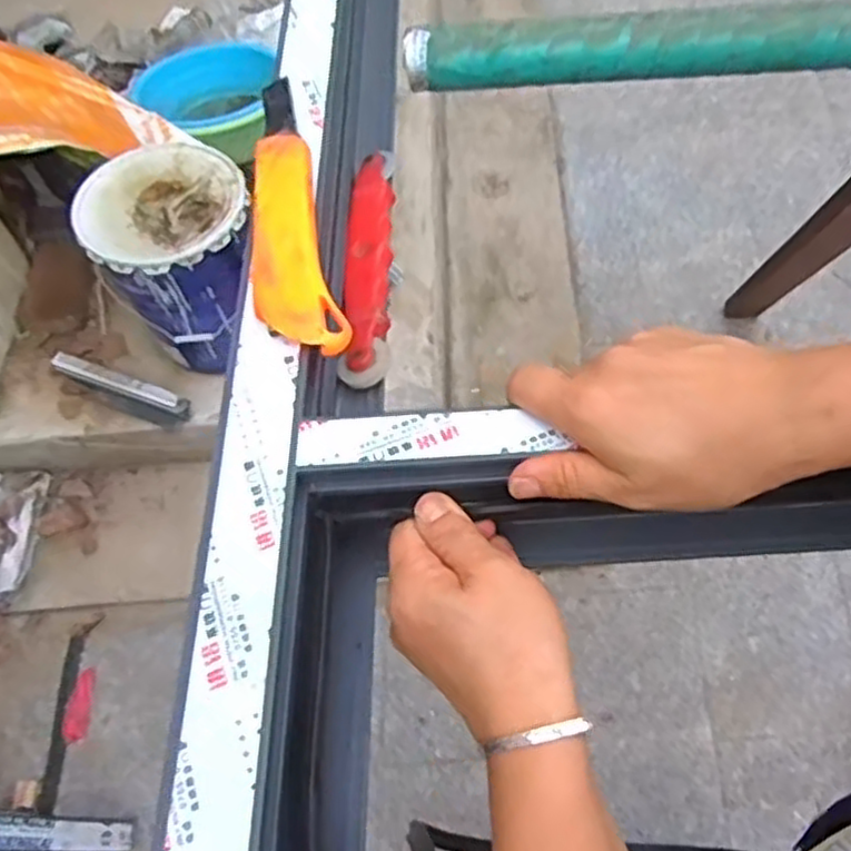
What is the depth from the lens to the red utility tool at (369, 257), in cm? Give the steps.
Opposite edges: (375, 153), (362, 390)
Real size across the line of sight ≈ 14.9 cm
Size in pixels = √((375 − 362)² + (390 − 153)²) = 237 px
Focal length ≈ 780 px
Depth = focal length × real size / size in pixels = 780 × 14.9 / 237 = 49.0 cm
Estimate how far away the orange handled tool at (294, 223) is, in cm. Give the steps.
Opposite edges: (271, 82), (334, 357)
Real size across the line of sight ≈ 14.9 cm
Size in pixels = √((334 − 271)² + (357 − 82)²) = 282 px
Depth = focal length × real size / size in pixels = 780 × 14.9 / 282 = 41.2 cm
